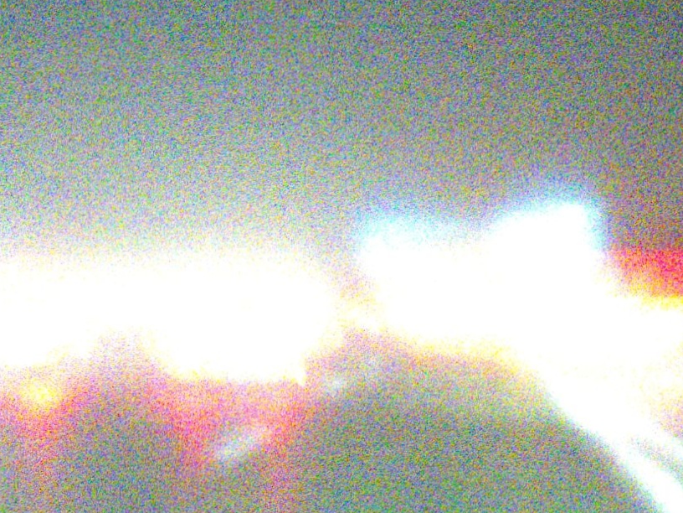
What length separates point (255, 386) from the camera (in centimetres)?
4209

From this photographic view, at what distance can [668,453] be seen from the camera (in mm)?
25217

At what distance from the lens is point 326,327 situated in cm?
4238

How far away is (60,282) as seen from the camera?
47922 millimetres

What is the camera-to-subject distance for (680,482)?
854 inches

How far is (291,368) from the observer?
42.2m

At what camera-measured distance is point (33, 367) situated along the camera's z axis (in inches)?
1890
